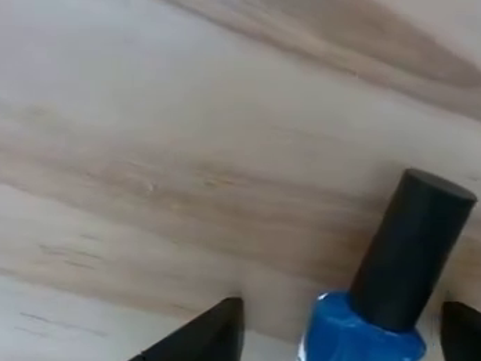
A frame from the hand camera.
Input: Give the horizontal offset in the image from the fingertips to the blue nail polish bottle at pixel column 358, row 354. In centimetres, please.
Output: right: 0.2 cm
